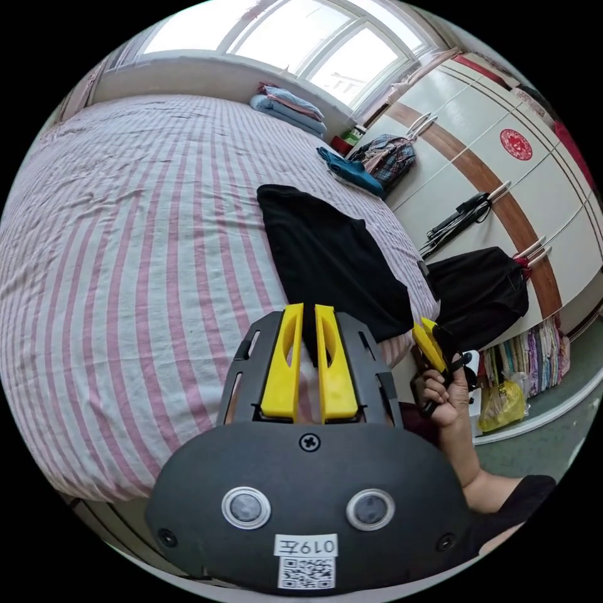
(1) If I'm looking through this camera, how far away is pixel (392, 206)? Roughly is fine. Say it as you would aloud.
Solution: one thousand seven hundred twenty-seven millimetres
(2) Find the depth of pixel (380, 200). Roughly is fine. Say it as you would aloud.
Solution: one thousand twenty-five millimetres
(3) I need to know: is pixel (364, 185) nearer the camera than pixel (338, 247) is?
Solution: no
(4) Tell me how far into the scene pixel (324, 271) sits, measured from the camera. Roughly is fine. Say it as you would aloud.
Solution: three hundred sixty-eight millimetres
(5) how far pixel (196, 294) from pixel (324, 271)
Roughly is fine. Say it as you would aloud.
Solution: two hundred fifty millimetres
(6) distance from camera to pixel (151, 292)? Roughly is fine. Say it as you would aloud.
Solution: one hundred eighty-nine millimetres
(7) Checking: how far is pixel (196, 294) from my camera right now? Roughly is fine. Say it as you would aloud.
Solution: two hundred twenty-four millimetres
